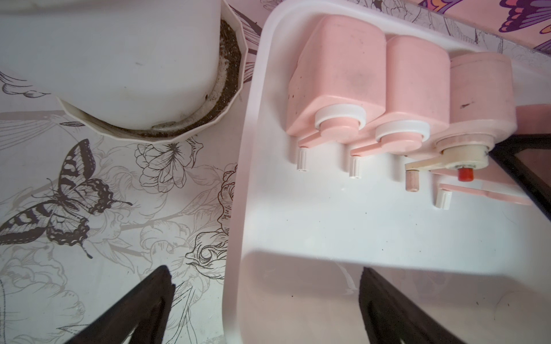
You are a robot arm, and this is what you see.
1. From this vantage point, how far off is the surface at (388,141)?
Its depth is about 15.0 centimeters.
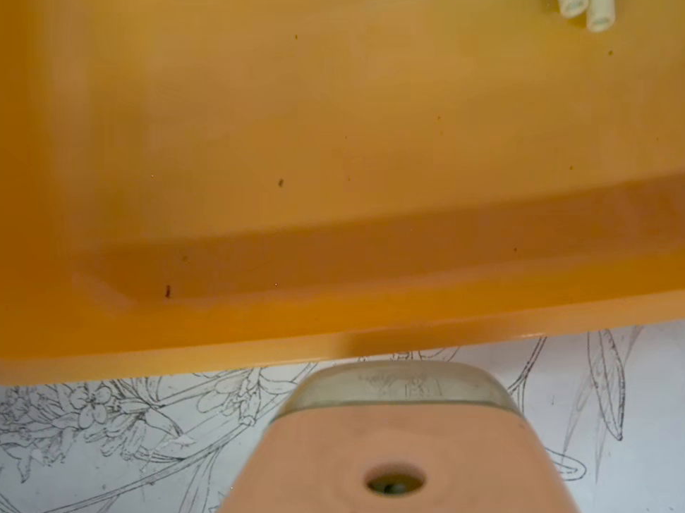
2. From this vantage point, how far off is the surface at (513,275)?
Its depth is about 19.8 centimeters.
